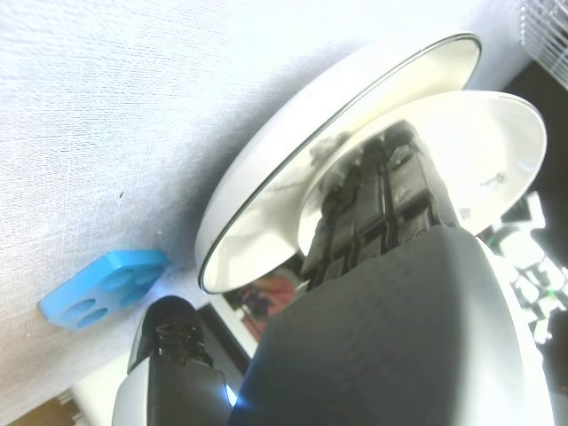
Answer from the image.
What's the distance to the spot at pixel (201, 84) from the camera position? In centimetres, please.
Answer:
Close to 8.3 centimetres.
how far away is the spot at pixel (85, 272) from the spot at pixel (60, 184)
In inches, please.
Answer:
Roughly 1.9 inches.
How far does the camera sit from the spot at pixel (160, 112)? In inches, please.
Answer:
The depth is 3.2 inches.
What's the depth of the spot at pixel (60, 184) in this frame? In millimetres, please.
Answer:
Depth: 76 millimetres.
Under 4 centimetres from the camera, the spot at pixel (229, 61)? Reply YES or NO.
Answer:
NO
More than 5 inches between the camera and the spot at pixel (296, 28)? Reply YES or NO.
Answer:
NO
